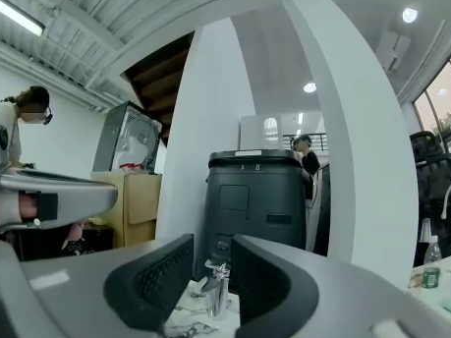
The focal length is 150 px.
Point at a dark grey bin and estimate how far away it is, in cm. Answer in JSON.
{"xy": [258, 197], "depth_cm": 68.4}
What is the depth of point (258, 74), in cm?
410.2
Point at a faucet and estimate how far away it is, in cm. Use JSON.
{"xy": [214, 283], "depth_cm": 26.6}
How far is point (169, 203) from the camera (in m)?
0.792
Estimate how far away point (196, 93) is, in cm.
101.8
